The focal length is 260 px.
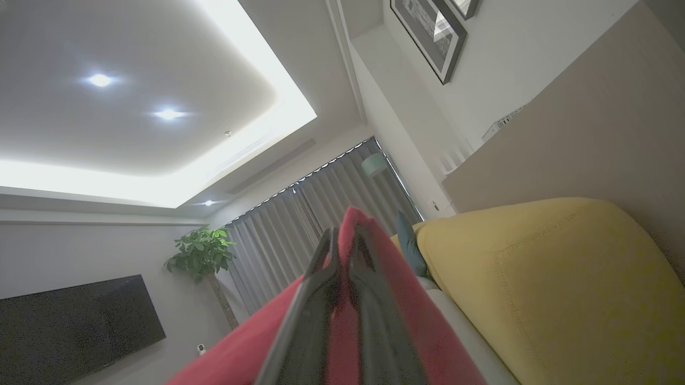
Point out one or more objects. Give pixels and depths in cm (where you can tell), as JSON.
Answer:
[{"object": "yellow cushion", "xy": [535, 277], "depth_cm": 46.4}, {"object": "beige backrest", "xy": [577, 133], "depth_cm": 51.8}, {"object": "garment", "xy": [241, 353]}]

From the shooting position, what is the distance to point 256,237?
4141 mm

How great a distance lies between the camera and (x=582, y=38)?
654mm

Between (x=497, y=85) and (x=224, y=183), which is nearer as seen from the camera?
(x=497, y=85)

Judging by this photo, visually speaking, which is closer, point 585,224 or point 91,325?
point 585,224

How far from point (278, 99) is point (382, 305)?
305.0cm

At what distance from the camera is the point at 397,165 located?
3.244m

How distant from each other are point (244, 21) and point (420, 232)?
75.56 inches

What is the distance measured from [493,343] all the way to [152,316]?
3090 millimetres

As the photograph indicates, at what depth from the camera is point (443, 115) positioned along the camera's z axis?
180.0cm

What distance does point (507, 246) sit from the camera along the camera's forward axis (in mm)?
509

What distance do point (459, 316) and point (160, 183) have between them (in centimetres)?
349.6

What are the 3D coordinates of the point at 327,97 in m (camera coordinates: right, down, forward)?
(-0.166, -1.295, 2.903)

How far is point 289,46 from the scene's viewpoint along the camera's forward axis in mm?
2047

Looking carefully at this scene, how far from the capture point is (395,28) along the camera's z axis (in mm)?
1787

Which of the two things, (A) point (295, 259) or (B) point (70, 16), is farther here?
(A) point (295, 259)

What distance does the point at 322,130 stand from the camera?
3.542 meters

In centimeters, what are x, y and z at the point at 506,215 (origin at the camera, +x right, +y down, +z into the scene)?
(40.4, 0.4, 64.6)
